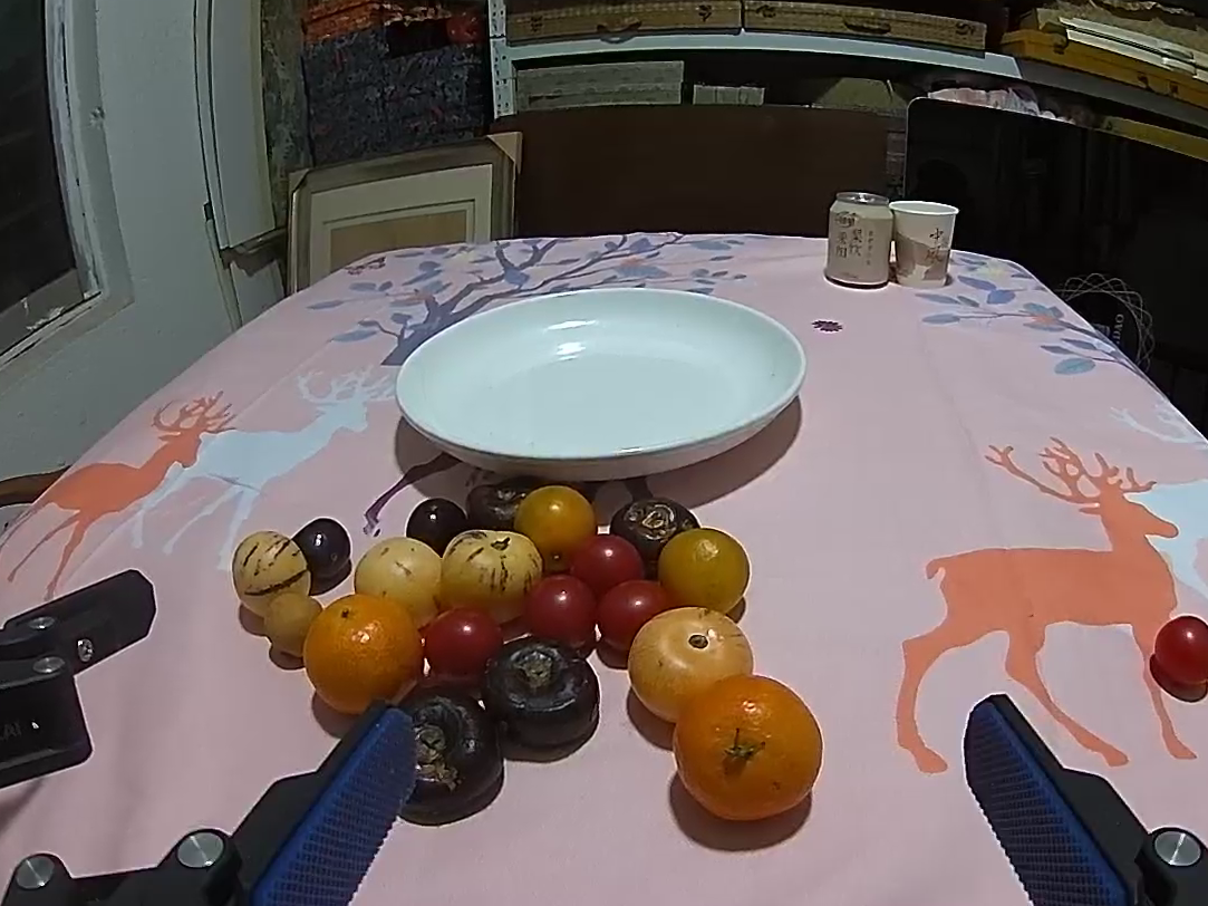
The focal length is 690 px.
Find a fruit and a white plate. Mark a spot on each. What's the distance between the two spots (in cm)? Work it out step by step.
Fruit: at (746, 735), depth ~ 18.9 cm
White plate: at (579, 383), depth ~ 45.0 cm
Offset in the image plane ~ 17.6 cm
Depth offset = 45.0 - 18.9 = 26.1 cm
Distance = sqrt(offset in the image plane**2 + depth offset**2) = sqrt(17.6**2 + 26.1**2) = 31.5 cm
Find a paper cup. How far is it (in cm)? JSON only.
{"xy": [920, 222], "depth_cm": 61.5}
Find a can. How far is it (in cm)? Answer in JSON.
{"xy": [858, 247], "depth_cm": 63.2}
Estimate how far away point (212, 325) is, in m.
1.343
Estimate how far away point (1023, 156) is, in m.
1.179
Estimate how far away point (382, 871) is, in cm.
18.1
